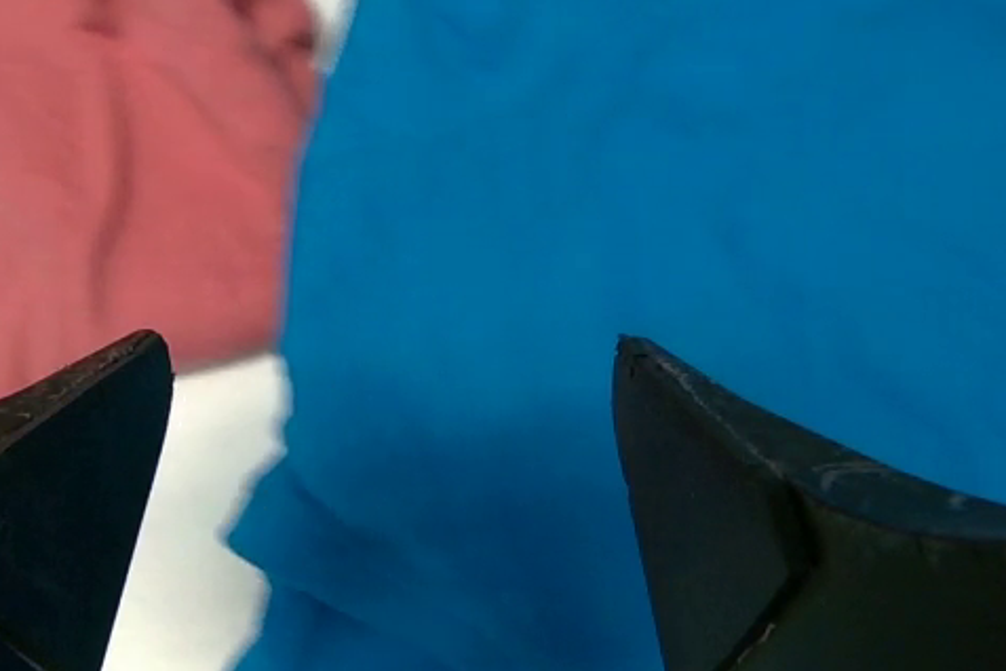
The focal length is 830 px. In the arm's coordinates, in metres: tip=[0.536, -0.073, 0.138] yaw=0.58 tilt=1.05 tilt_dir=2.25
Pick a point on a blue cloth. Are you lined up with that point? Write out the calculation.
Blue cloth: pixel (791, 146)
Where the gripper would land if lowered vertically: (459, 368)
Offset right in the image ~ 0.102 m
Offset up in the image ~ 0.067 m
Image right, in the arm's axes = (cos(yaw), sin(yaw)) = (cos(0.58), sin(0.58)) = (0.836, 0.548)
Image up, in the arm's axes = (-sin(yaw), cos(yaw)) = (-0.548, 0.836)
Move = offset right * image right + offset up * image up = 0.102 * (0.836, 0.548) + 0.067 * (-0.548, 0.836) = (0.049, 0.112) m
New position = tip + move = (0.536, -0.073) + (0.049, 0.112) = (0.585, 0.039) m
Distance to move = sqrt(0.049**2 + 0.112**2) = 0.122 m
Lined up (within 0.02 m)? 0.122 >= 0.02, so no
